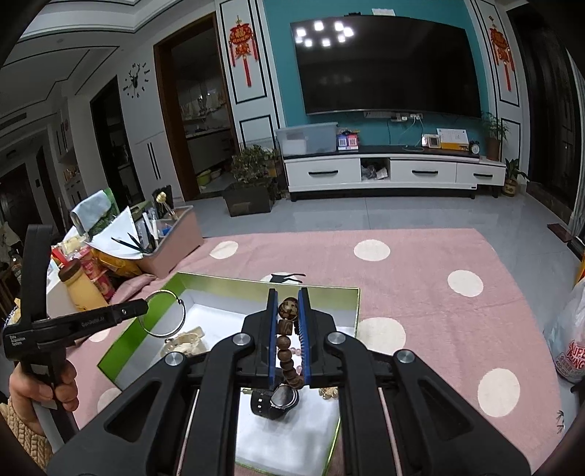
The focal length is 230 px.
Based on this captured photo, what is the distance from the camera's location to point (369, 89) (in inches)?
58.67

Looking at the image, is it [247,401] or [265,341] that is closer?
[265,341]

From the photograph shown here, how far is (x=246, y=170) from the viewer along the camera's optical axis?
191.0 cm

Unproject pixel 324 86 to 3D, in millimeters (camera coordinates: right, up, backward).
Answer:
(290, 1265, -1572)

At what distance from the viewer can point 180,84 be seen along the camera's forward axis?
9.738 feet

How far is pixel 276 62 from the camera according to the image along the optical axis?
1.560 metres

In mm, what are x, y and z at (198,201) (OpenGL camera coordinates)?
(-1097, 440, -2536)

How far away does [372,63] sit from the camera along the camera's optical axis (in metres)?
1.354

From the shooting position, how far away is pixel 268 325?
0.085m

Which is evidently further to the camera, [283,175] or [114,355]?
[283,175]

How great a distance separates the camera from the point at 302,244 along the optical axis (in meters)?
0.476

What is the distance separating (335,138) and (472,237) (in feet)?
4.661

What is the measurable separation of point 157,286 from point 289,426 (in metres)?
0.385

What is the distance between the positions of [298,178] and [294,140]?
0.309 metres

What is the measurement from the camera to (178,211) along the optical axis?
53.4 centimetres

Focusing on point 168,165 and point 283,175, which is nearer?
point 283,175

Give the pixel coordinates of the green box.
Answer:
(351, 304)

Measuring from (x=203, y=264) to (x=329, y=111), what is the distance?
1.732 m
